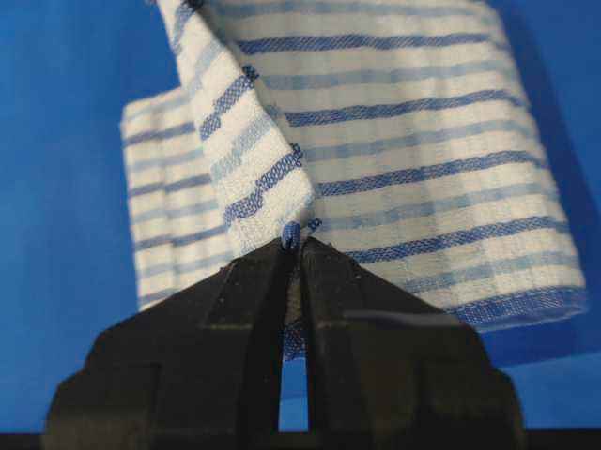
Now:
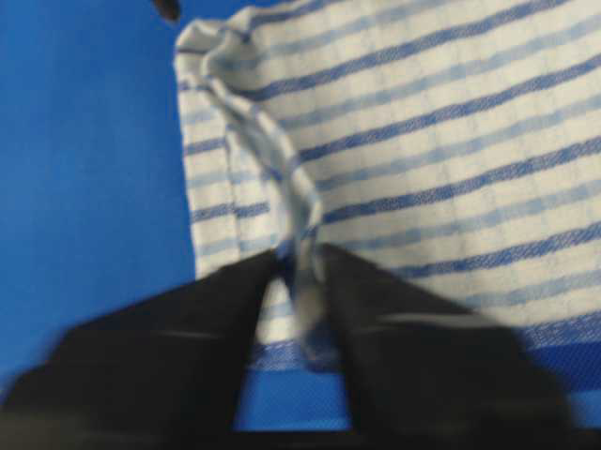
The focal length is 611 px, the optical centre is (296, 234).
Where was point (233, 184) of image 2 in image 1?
[169, 218]
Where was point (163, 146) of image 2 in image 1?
[117, 190]
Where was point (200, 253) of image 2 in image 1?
[142, 275]
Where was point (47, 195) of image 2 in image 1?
[21, 231]
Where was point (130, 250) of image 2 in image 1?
[89, 275]
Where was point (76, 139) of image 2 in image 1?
[46, 185]
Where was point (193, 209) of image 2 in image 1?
[137, 240]
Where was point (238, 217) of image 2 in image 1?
[173, 246]
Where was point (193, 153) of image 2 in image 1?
[137, 194]
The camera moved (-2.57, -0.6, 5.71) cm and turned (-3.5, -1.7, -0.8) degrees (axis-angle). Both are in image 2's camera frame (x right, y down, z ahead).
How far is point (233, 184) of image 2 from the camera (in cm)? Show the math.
Same point in image 1: (169, 218)
Lens distortion: small
With the camera's turn undone = (169, 218) rotated by (3.5, 1.7, 0.8) degrees = (188, 179)
Shift in x = 188 - 233 = -45 px
Pixels from centre = 188 - 296 = -108 px
Depth = (focal length * move right - pixels from centre * move ahead) / shift = (611 * (-2.57) - (-108) * 5.71) / (-45) = (-1570.27 - (-616.68)) / (-45) = -953.59 / (-45) = 21.2 cm
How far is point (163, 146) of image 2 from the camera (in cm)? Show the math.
Same point in image 1: (117, 190)
Lens distortion: small
With the camera's turn undone = (117, 190) rotated by (3.5, 1.7, 0.8) degrees = (136, 150)
Shift in x = 136 - 163 = -27 px
Pixels from centre = 136 - 296 = -160 px
Depth = (focal length * move right - pixels from centre * move ahead) / shift = (611 * (-2.57) - (-160) * 5.71) / (-27) = (-1570.27 - (-913.6)) / (-27) = -656.67 / (-27) = 24.3 cm
